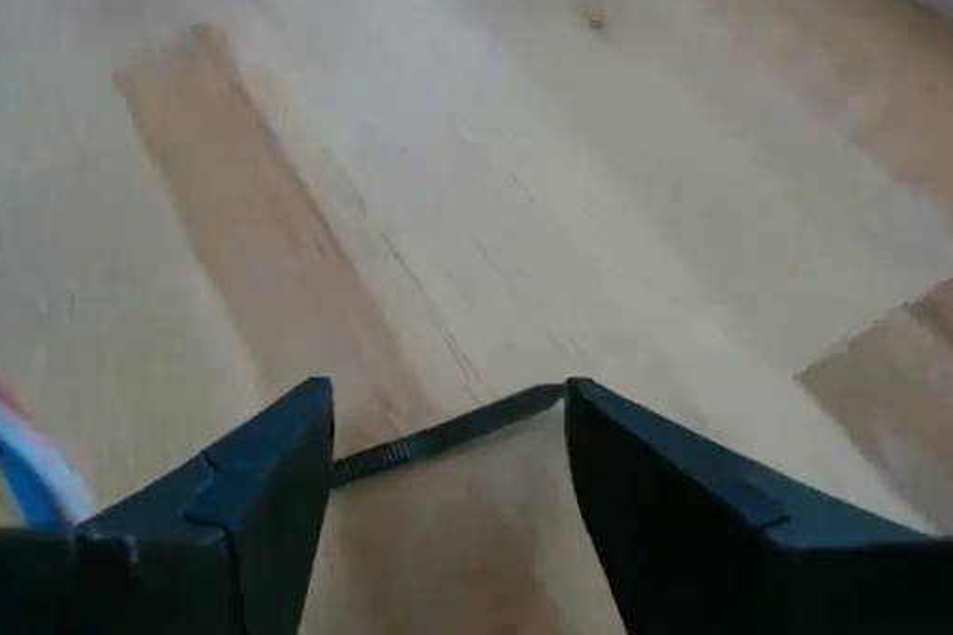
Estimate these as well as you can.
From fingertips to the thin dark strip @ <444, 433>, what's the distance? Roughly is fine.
Approximately 1 centimeter.
